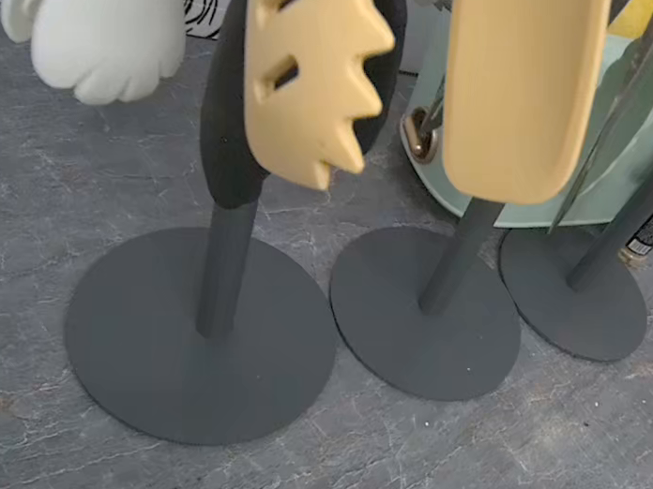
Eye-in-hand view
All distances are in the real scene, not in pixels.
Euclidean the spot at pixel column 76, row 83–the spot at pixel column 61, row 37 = 1.5 cm
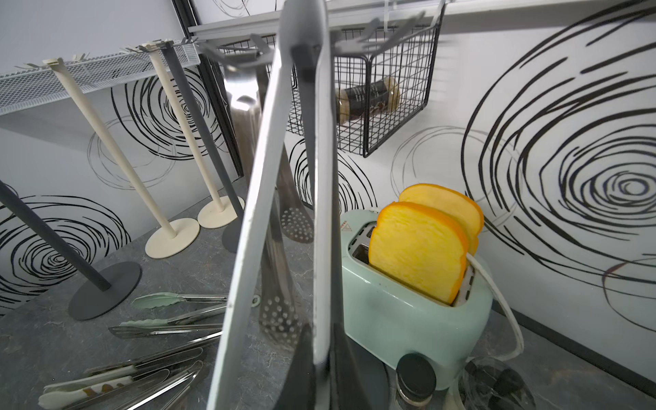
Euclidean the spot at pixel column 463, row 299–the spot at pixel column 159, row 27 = 86.3 cm
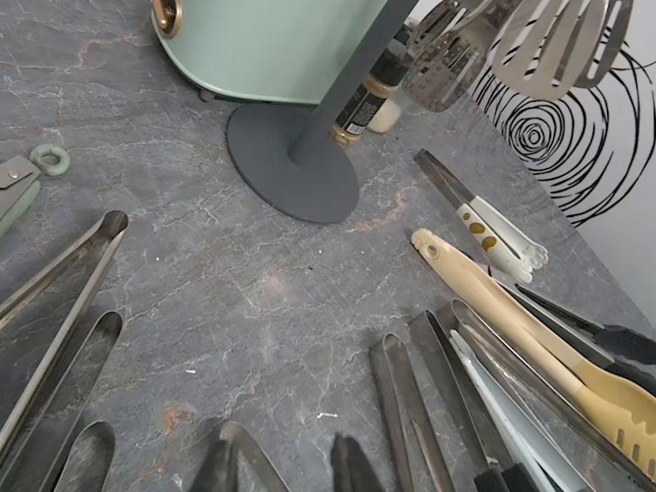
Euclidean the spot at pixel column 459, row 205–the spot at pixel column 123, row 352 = 40.5 cm
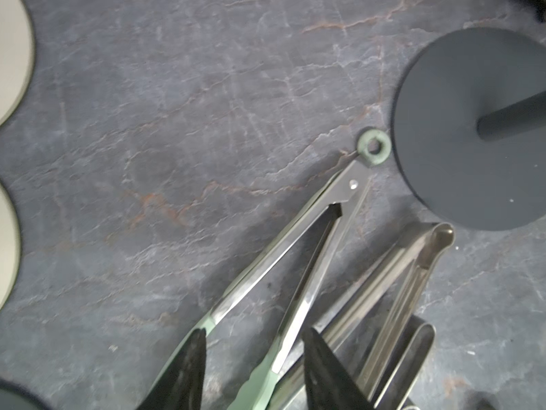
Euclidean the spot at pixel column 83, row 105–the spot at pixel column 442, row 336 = 31.2 cm
